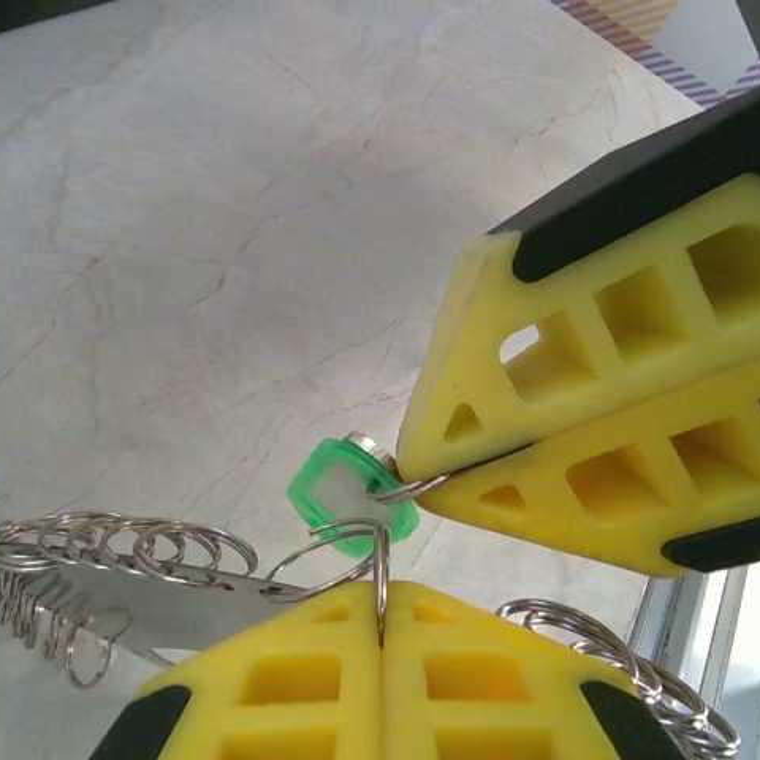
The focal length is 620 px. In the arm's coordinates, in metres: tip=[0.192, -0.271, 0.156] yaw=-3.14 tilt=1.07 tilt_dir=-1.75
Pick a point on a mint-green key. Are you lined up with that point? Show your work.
Mint-green key: pixel (342, 483)
Where the gripper would land if lowered straight down: (249, 714)
Offset right in the image ≈ -0.006 m, ignoring height (the point only appears right of the landing spot because of the viewpoint)
Offset up in the image ≈ 0.021 m
Image right, in the arm's axes = (cos(yaw), sin(yaw)) = (cos(-3.14), sin(-3.14)) = (-1.000, -0.002)
Image up, in the arm's axes = (-sin(yaw), cos(yaw)) = (0.002, -1.000)
Move = offset right · image right + offset up · image up = -0.006 · (-1.000, -0.002) + 0.021 · (0.002, -1.000) = (0.006, -0.021) m
Target = tip + move = (0.192, -0.271) + (0.006, -0.021) = (0.198, -0.292) m
Distance to move = √(0.006² + (-0.021)²) = 0.022 m
Lined up (within 0.02 m)? 0.022 ≥ 0.02, so no
